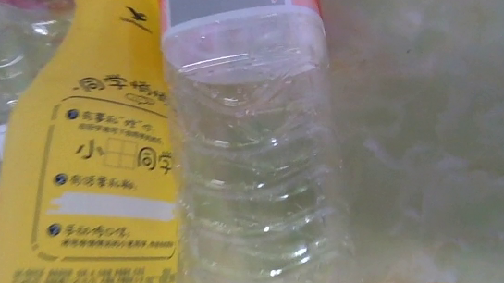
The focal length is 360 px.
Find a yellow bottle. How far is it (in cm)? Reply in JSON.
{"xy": [99, 173], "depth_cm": 11.8}
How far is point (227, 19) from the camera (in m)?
0.118
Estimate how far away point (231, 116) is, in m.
0.127
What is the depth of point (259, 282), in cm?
16.6
